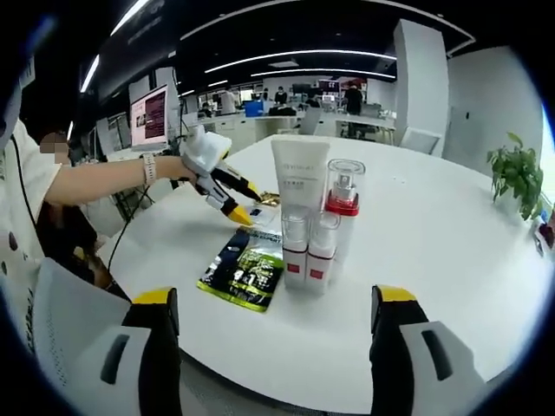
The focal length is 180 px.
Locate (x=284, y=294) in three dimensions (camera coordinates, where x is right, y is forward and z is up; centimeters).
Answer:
(1.2, 23.0, -11.7)

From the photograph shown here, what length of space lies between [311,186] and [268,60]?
5618 millimetres

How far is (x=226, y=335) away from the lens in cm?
18.0

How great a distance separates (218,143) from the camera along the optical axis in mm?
287

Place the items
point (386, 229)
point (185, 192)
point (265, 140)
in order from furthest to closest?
point (265, 140) → point (185, 192) → point (386, 229)

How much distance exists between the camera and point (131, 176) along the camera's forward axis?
0.245 metres

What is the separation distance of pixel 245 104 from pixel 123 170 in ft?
9.054

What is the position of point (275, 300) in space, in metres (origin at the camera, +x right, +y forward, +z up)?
(0.000, 0.223, -0.122)

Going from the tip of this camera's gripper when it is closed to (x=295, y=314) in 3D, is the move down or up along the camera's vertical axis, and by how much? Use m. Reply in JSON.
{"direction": "down", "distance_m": 0.078}

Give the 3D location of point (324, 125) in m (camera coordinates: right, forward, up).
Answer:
(0.613, 2.047, 1.030)

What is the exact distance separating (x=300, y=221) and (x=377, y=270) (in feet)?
0.561

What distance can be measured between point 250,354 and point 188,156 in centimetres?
30.6

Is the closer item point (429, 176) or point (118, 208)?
point (429, 176)

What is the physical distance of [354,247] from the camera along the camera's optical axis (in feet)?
0.953

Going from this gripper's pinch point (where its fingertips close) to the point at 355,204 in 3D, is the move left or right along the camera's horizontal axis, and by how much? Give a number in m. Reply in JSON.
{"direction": "right", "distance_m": 0.070}

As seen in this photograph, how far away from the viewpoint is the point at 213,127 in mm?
2923

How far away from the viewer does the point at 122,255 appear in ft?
0.971

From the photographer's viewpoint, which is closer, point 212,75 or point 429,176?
point 429,176

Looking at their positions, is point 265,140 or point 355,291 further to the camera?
point 265,140

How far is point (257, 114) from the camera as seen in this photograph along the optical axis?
2.537 m

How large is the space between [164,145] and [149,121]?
15.1 cm

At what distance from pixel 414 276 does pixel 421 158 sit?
842mm

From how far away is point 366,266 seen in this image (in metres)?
0.253

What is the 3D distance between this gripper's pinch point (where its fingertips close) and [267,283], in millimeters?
130

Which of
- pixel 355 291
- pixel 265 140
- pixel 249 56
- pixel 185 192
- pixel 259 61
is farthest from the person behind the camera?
pixel 259 61

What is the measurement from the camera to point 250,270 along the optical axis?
26.6 cm

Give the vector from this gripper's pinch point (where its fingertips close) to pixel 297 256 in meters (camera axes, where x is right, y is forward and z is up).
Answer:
(0.014, 0.068, 0.002)
